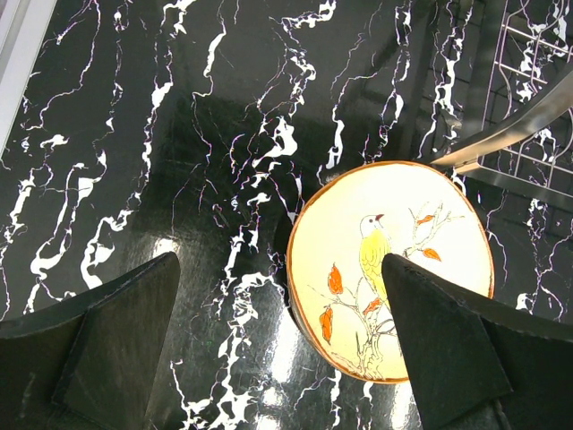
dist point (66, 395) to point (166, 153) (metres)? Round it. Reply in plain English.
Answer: The actual distance between point (66, 395) and point (166, 153) is close to 0.28 m.
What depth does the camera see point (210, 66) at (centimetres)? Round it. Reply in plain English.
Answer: In camera coordinates, point (210, 66) has a depth of 34 cm.
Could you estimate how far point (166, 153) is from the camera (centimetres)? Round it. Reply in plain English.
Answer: The camera is separated from point (166, 153) by 33 cm.
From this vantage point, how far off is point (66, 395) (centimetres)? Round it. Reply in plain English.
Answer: Along the camera's viewing axis, point (66, 395) is 7 cm out.
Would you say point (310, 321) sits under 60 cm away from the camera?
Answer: Yes
